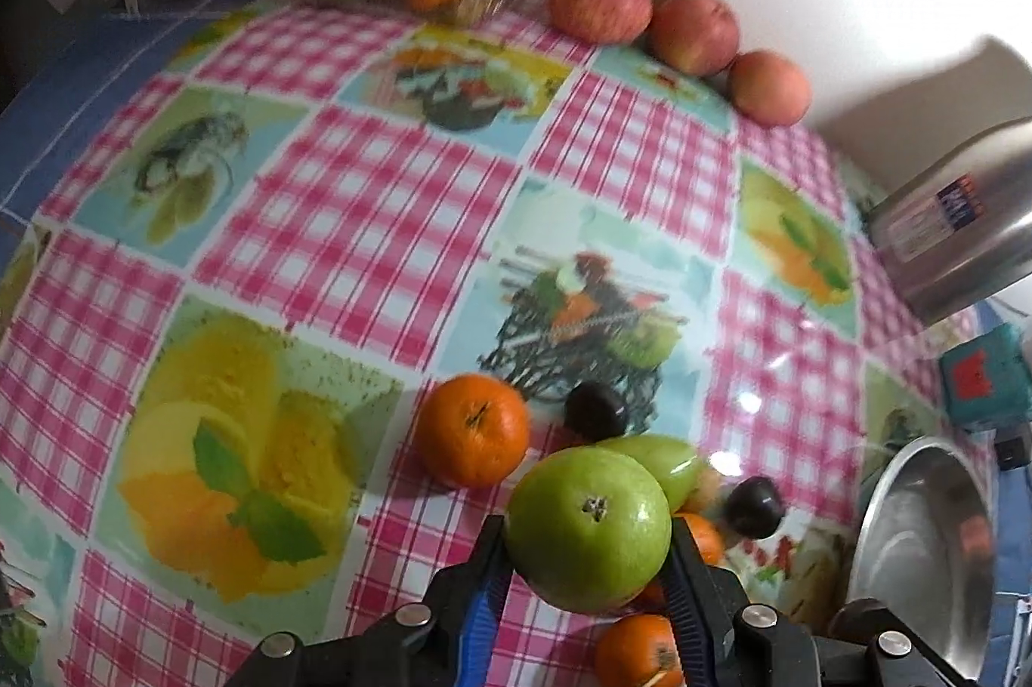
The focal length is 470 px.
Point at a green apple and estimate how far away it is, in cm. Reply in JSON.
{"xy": [586, 526], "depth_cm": 9.2}
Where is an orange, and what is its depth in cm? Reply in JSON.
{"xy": [473, 423], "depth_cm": 14.7}
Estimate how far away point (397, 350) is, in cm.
17.6
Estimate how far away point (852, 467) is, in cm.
25.0
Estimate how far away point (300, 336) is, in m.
0.162
